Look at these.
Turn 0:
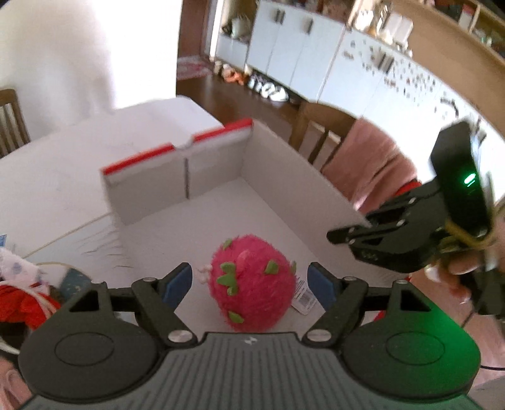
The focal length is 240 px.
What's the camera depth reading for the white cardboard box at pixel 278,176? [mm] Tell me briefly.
Roughly 309 mm.
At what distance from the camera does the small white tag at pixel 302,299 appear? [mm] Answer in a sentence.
That's 275 mm.
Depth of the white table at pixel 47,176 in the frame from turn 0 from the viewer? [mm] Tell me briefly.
Depth: 303 mm.
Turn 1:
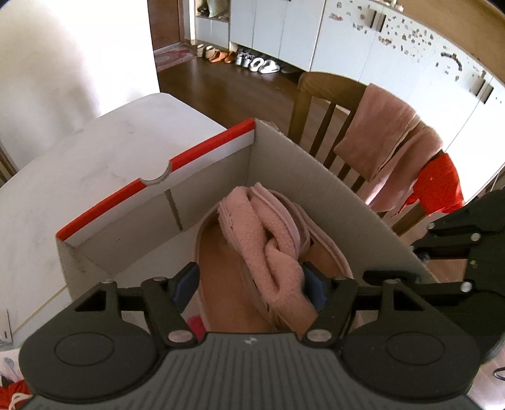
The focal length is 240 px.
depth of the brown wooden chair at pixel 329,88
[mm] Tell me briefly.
Roughly 472 mm from the viewpoint.
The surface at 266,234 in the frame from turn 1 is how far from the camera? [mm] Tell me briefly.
Looks like 157 mm.
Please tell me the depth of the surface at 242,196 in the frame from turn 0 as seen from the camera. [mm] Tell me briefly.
Around 353 mm.
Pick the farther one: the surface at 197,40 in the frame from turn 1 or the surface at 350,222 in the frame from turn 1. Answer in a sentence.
That's the surface at 197,40 in the frame from turn 1.
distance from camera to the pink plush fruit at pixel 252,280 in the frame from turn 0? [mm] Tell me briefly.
188 mm from the camera.
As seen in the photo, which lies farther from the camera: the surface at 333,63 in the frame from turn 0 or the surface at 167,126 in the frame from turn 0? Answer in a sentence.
The surface at 333,63 in the frame from turn 0 is further away.
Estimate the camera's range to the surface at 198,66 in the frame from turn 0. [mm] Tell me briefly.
Depth: 2372 mm.
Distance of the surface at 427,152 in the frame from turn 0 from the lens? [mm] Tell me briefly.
Roughly 1245 mm from the viewpoint.
